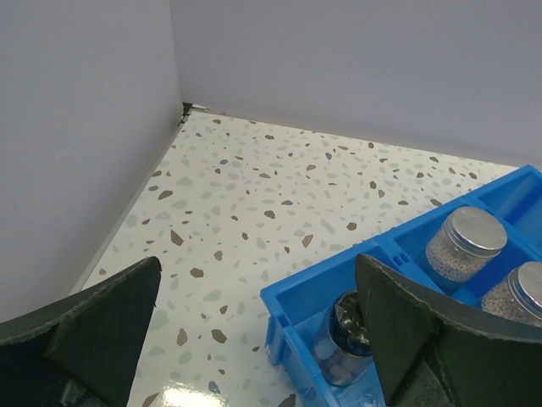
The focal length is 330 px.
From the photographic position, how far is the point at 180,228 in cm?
48.9

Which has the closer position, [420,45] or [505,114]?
[420,45]

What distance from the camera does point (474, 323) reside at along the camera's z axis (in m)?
0.073

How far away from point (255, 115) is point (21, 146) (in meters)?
0.468

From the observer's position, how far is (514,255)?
1.261 feet

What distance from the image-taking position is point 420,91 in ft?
2.043

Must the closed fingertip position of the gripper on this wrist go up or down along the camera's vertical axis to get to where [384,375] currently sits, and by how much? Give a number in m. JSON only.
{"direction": "down", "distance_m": 0.033}

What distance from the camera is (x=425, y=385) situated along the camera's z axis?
81 mm

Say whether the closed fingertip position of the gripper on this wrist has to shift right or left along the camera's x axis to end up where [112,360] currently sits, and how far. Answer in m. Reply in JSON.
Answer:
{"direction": "left", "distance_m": 0.043}

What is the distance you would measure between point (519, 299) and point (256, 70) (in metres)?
0.564

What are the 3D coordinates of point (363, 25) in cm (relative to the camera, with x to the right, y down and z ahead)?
(14.8, -30.7, 55.7)

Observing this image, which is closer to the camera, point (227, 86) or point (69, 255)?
point (69, 255)

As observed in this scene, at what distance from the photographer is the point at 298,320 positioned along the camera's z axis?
1.295ft

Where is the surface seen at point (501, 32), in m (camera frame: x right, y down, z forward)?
(0.365, -0.281, 0.529)

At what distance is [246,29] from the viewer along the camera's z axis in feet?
1.953

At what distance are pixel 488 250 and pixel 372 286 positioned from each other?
0.858 ft

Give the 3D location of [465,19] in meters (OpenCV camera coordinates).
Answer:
(0.304, -0.299, 0.525)

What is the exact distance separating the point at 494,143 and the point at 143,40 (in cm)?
69.3

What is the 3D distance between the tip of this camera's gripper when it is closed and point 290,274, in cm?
31.6

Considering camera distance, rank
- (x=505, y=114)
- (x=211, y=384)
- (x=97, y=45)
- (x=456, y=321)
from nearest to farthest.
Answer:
1. (x=456, y=321)
2. (x=211, y=384)
3. (x=97, y=45)
4. (x=505, y=114)

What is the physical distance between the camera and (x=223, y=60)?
2.120 feet

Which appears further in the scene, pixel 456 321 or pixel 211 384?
pixel 211 384

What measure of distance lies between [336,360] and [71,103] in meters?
0.413

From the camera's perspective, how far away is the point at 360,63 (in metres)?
0.603

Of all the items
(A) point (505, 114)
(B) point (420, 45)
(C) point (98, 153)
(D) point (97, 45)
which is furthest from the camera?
(A) point (505, 114)

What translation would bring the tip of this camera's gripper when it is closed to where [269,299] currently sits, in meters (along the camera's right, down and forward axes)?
(0.002, 0.062, 0.158)

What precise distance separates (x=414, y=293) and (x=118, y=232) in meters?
0.465
